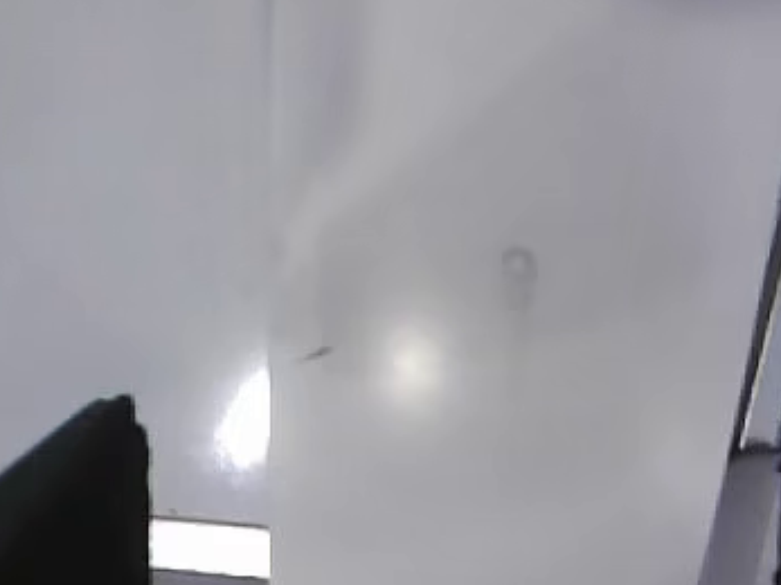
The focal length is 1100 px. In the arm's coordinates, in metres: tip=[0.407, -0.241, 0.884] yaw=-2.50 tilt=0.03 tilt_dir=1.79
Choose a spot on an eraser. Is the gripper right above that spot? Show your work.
Eraser: pixel (532, 183)
Where the gripper would land: (459, 352)
Offset right in the image ≈ 0.008 m
Offset up in the image ≈ 0.023 m
Image right, in the arm's axes = (cos(yaw), sin(yaw)) = (cos(-2.50), sin(-2.50)) = (-0.801, -0.598)
Image up, in the arm's axes = (-sin(yaw), cos(yaw)) = (0.598, -0.801)
Move = offset right * image right + offset up * image up = 0.008 * (-0.801, -0.598) + 0.023 * (0.598, -0.801) = (0.007, -0.023) m
Goal = tip + move = (0.407, -0.241) + (0.007, -0.023) = (0.414, -0.264) m
Distance to move = sqrt(0.007^2 + (-0.023)^2) = 0.024 m
Lined up (within 0.02 m)? 0.024 >= 0.02, so no
